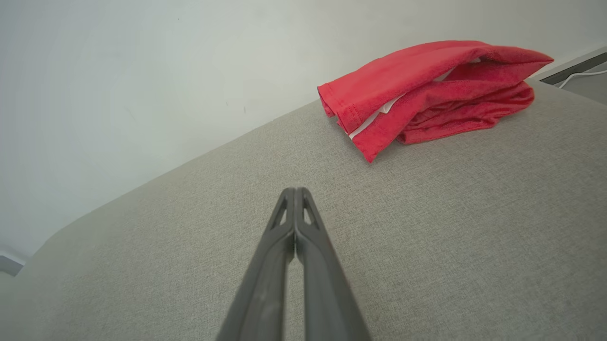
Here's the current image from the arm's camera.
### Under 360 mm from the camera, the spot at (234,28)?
no

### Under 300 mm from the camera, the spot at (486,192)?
yes

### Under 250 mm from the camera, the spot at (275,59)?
no

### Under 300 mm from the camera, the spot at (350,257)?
yes

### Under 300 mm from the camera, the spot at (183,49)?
no

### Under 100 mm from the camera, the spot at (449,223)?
no

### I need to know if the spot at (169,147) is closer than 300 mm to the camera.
no

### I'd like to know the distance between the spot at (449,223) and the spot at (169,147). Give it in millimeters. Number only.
665

